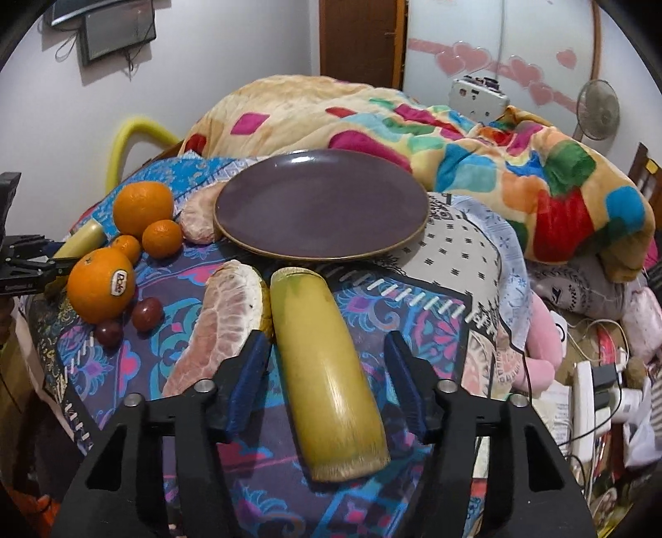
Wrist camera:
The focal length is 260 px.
between the peeled pomelo wedge located at (x=224, y=323) and point (x=288, y=153) which is further from camera
Point (x=288, y=153)
Point to the empty purple plate, then give the depth in meters.
(x=321, y=205), 0.228 meters
How far away from the viewer does point (x=214, y=313) sit?
About 0.141 meters
Order point (x=248, y=322) and point (x=245, y=210) by distance to the camera: which is closest?
Point (x=248, y=322)
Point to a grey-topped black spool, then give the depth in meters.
Not in this picture
